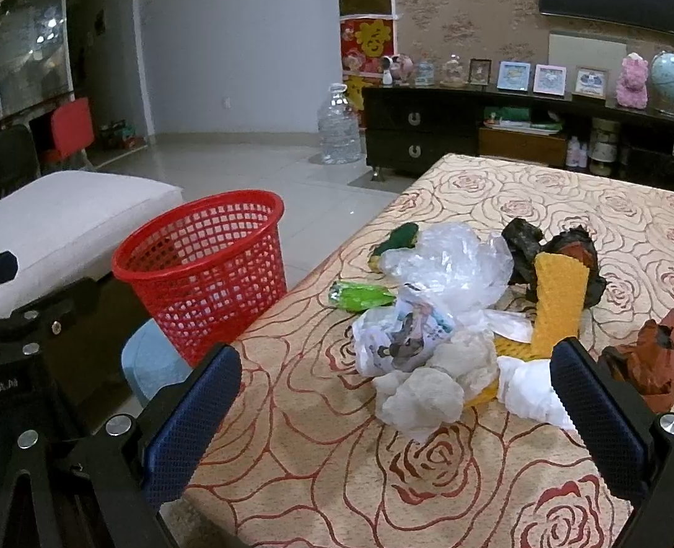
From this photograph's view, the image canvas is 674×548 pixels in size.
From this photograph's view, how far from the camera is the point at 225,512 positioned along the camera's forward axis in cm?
20.0

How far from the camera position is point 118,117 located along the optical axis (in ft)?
11.769

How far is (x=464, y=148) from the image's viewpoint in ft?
4.608

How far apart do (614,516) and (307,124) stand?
2473mm

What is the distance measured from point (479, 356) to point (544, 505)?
10.9 cm

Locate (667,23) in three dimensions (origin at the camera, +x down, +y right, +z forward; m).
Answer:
(-1.005, 1.306, 0.846)

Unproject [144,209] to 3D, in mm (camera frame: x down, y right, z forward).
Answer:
(-109, -359, 634)

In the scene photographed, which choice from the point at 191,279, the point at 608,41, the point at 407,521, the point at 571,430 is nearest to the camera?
the point at 407,521

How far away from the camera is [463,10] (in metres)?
1.437

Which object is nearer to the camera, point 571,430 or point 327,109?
point 571,430

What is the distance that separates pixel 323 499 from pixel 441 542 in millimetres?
74

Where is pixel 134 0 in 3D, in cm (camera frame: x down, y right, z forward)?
(-251.2, -211.3, 261.0)

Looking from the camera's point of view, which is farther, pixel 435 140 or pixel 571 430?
pixel 435 140

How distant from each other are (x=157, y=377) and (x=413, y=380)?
38.2 centimetres

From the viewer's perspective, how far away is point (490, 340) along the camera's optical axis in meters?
0.239

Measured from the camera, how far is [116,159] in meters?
3.079

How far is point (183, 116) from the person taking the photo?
3004mm

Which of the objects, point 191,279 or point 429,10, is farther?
point 429,10

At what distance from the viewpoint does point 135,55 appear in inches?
115.50

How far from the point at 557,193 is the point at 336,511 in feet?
1.814

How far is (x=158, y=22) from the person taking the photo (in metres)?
2.617

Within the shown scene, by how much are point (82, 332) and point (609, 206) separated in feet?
3.032

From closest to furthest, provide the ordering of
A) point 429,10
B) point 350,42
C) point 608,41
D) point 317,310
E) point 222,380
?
1. point 222,380
2. point 317,310
3. point 608,41
4. point 429,10
5. point 350,42
